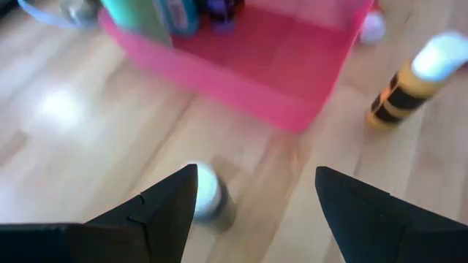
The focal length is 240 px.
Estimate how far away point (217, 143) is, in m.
0.25
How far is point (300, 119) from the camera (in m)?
0.21
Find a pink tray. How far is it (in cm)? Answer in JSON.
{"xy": [265, 66], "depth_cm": 28.9}
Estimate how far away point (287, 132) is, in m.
0.25
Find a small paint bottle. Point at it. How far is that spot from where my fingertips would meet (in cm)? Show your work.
Where the fingertips would meet: pixel (258, 175), depth ≈ 11.0 cm
Small paint bottle: pixel (418, 81), depth ≈ 17.8 cm
Ahead = object depth - fingertip depth = 17.8 - 11.0 = 6.8 cm
Right of the fingertips ≈ 12.8 cm
Down from the fingertips ≈ -5.9 cm
Straight-line distance = √(ahead² + right² + down²) = √(6.8² + 12.8² + (-5.9)²) = 15.6 cm
